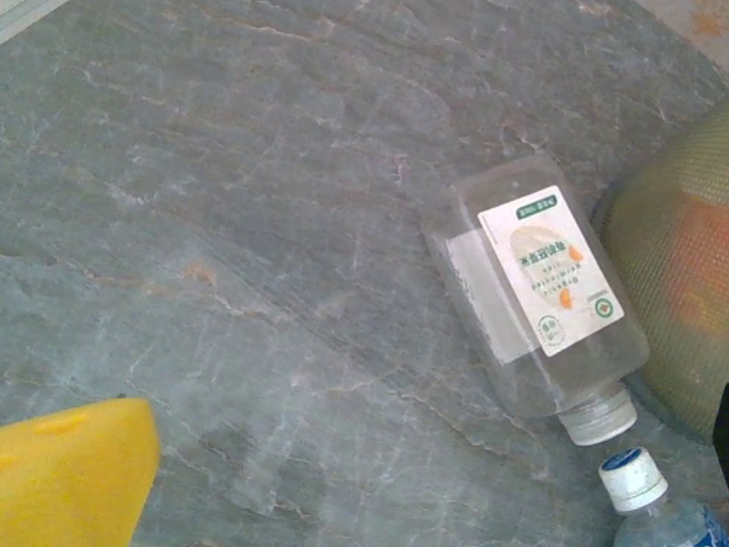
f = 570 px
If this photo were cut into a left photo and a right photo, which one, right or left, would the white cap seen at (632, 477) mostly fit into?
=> Right.
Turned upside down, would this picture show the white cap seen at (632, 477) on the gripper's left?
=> Yes.
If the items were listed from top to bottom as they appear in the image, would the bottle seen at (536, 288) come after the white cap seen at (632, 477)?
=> No.
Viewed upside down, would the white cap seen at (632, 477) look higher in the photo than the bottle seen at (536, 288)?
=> Yes.
